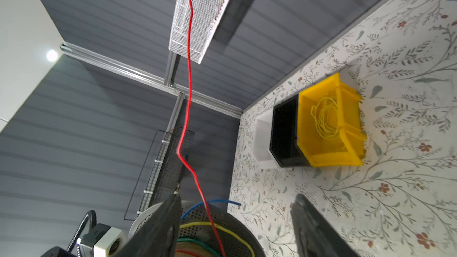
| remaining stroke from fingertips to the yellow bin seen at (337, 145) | 26.4 cm. |
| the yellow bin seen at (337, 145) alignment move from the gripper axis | Right by 24.4 cm, down by 18.0 cm. |
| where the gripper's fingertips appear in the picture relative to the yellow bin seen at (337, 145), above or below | Below. |
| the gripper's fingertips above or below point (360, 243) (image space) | Above. |
